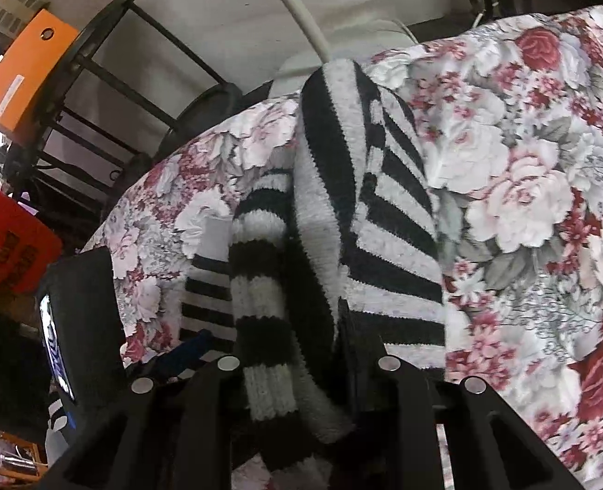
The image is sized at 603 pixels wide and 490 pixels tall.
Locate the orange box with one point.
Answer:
(26,75)

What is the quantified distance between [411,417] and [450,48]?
1.065ft

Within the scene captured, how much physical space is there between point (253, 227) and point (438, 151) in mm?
198

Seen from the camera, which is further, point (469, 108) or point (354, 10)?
point (354, 10)

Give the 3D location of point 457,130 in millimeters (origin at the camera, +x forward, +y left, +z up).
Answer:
(216, -142, 103)

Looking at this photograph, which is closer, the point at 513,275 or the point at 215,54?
the point at 513,275

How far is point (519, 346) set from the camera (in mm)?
155

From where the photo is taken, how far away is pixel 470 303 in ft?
0.623

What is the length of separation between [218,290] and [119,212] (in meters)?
0.353

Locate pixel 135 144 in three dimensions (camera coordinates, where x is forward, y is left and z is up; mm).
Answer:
(933, 654, 389)

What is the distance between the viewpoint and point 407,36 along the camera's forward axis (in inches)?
17.99

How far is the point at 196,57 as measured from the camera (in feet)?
1.966

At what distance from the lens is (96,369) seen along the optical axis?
0.075 metres

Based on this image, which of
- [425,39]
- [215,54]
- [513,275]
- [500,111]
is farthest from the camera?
[215,54]

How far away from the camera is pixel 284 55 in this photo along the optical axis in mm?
673

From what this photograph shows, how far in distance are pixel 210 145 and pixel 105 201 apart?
0.991m

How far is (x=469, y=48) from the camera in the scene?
20.7cm

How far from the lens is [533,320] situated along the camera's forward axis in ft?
0.503
